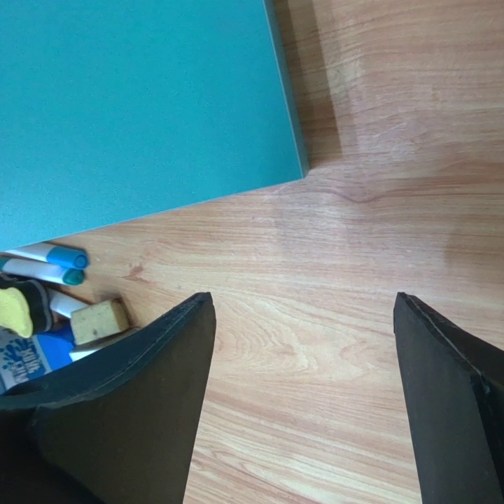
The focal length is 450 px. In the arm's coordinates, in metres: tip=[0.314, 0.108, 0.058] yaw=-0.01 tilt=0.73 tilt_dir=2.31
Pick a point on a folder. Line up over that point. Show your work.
Folder: pixel (72, 105)
Going straight down, the gripper lands at: (360, 258)
Offset right in the picture ≈ -0.081 m
Offset up in the picture ≈ 0.061 m
Picture right, in the arm's axes = (cos(yaw), sin(yaw)) = (cos(-0.01), sin(-0.01)) = (1.000, -0.010)
Picture up, in the arm's axes = (-sin(yaw), cos(yaw)) = (0.010, 1.000)
Move = offset right * picture right + offset up * picture up = -0.081 * (1.000, -0.010) + 0.061 * (0.010, 1.000) = (-0.080, 0.062) m
Goal = tip + move = (0.314, 0.108) + (-0.080, 0.062) = (0.234, 0.170) m
Distance to move = sqrt((-0.080)^2 + 0.062^2) = 0.101 m
Lined up before moving (within 0.02 m)? 0.101 >= 0.02, so no
